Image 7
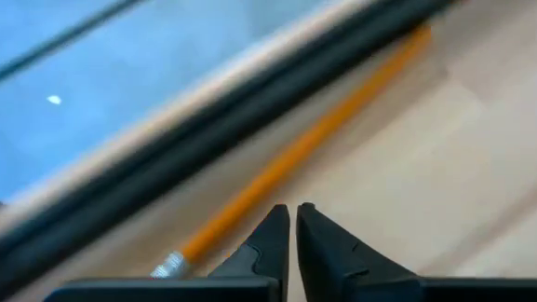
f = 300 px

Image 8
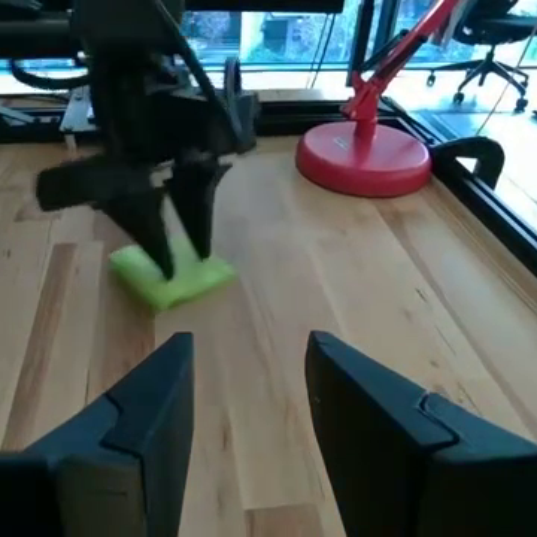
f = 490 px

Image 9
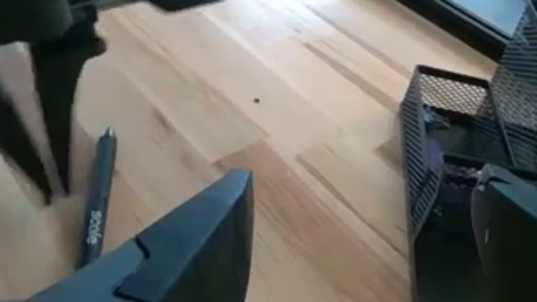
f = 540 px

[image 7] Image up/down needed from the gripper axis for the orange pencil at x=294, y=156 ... up
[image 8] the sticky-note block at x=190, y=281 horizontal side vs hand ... left
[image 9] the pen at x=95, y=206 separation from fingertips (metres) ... 0.194
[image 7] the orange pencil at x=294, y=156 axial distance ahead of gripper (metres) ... 0.030
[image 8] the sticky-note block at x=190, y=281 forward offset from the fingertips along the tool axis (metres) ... 0.262
